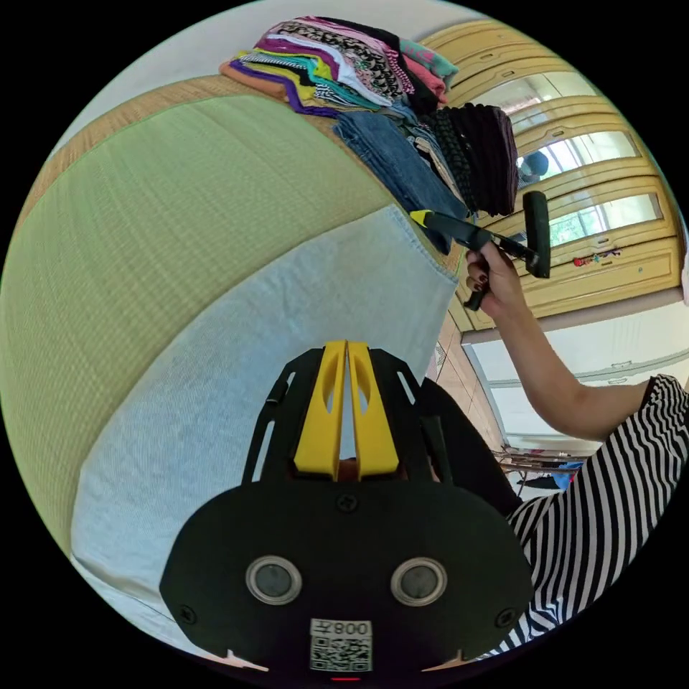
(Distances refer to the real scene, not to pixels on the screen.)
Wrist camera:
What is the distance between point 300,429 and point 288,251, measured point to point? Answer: ~21.8 cm
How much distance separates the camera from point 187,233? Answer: ~15.5 cm
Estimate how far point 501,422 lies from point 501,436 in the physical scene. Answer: ~60.6 cm
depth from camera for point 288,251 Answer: ~22.1 cm
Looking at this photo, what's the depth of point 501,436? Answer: ~262.3 cm
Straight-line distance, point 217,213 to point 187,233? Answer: ~4.5 cm
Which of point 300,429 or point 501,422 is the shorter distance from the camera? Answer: point 300,429
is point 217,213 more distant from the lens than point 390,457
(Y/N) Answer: Y
